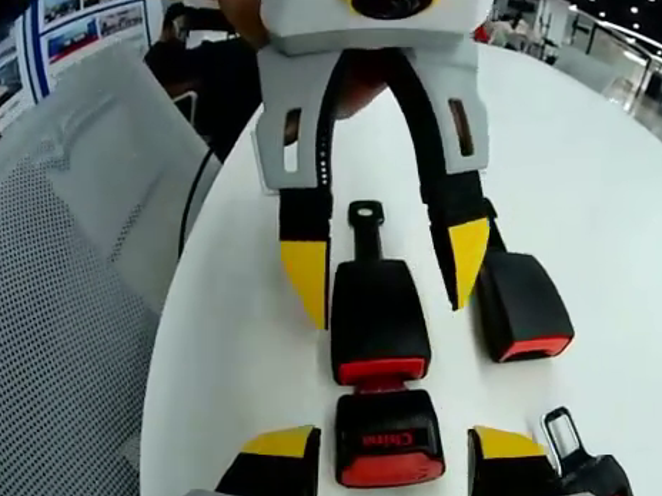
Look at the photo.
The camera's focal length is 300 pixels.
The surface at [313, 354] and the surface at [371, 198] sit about 0.15 meters from each other.
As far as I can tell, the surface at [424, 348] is 0.14 meters from the camera.
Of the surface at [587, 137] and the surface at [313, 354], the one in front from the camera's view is the surface at [313, 354].
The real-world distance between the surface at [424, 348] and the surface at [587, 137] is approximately 0.58 meters.
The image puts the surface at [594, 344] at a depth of 0.15 meters.
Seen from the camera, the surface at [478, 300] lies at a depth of 0.19 meters.
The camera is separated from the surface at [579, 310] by 0.17 meters.
